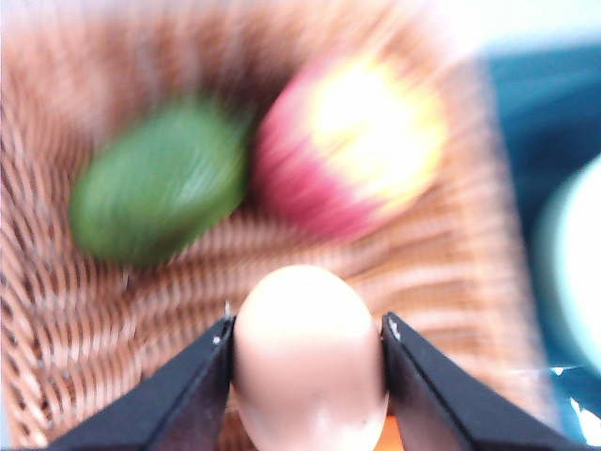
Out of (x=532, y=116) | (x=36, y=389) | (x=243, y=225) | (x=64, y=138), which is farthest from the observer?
(x=532, y=116)

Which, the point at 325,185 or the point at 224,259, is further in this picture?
the point at 224,259

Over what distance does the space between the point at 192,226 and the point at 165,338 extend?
0.213 feet

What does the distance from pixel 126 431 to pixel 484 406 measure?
63mm

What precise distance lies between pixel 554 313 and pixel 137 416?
0.730 feet

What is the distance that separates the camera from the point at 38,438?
15.0cm

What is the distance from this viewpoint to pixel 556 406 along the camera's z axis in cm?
25.2

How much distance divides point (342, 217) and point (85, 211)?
10.0cm

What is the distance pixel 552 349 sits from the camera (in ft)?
0.845

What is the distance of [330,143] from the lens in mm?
166

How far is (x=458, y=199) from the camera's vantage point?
193 millimetres

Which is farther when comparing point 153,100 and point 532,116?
point 532,116

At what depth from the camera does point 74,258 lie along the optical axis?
186mm

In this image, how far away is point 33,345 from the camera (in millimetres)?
156

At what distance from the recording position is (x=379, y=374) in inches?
4.58

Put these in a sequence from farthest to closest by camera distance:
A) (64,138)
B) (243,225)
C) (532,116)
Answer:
(532,116) > (243,225) > (64,138)

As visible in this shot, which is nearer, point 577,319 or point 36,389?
point 36,389

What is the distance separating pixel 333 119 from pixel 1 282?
0.447 ft

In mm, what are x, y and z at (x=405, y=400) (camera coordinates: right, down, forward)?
(22, 41, 100)

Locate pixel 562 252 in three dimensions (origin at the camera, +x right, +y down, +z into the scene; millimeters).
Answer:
(121, 13, 207)

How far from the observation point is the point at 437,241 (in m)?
0.201

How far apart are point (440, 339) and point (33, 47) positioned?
0.702ft

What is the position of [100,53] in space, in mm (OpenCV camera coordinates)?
(-87, -70, 175)
